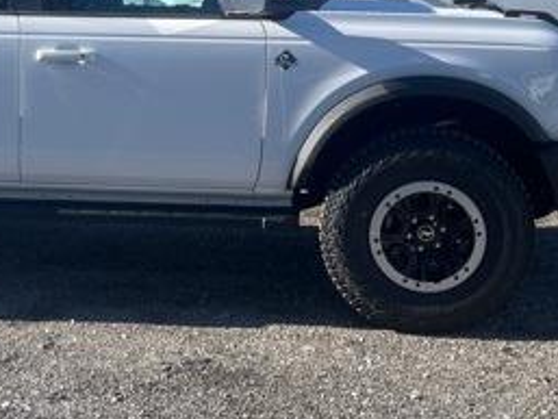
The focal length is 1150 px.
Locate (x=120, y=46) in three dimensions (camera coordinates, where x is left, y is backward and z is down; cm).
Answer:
(73, -525, -75)

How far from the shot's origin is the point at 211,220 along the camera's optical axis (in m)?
5.50

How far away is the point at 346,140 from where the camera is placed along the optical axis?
5.39 metres

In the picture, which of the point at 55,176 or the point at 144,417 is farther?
the point at 55,176

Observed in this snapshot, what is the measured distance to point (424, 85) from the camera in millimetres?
5198

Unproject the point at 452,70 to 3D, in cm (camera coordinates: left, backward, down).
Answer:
(-77, -522, -63)

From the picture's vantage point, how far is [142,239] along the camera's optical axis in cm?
694

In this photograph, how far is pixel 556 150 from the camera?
5325 millimetres

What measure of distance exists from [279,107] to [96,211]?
3.29 ft

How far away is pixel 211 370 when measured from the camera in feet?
16.2

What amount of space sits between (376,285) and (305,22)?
1239 mm

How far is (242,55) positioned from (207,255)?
1740 mm

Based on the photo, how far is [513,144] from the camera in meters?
5.43

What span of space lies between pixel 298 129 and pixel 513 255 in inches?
43.5

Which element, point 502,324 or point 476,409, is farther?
point 502,324

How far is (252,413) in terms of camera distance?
14.7 ft

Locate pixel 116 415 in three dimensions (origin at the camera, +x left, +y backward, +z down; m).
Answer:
(0.62, -4.43, 0.78)

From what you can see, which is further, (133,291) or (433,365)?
(133,291)

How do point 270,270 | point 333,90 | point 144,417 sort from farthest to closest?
point 270,270, point 333,90, point 144,417

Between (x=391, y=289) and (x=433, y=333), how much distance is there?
0.28 metres

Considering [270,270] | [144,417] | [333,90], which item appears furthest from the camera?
[270,270]

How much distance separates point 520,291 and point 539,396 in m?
1.41

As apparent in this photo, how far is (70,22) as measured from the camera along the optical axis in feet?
17.4
